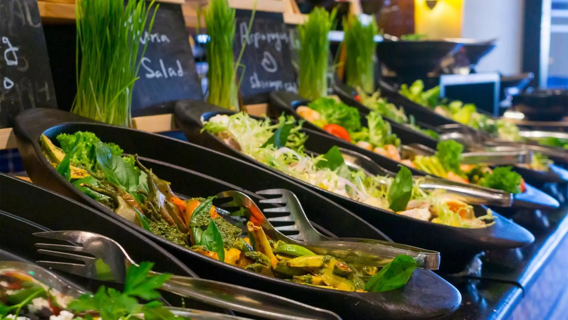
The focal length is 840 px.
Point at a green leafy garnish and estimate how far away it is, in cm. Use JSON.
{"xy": [314, 53], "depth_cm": 137.2}
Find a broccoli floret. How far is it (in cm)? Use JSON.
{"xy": [84, 148], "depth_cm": 80.4}
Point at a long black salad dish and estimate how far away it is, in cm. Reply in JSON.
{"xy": [377, 216], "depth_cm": 83.5}
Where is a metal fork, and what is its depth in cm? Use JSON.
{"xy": [330, 245], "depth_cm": 73.9}
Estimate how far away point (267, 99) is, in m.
1.239
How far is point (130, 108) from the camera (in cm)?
96.3
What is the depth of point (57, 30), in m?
0.938
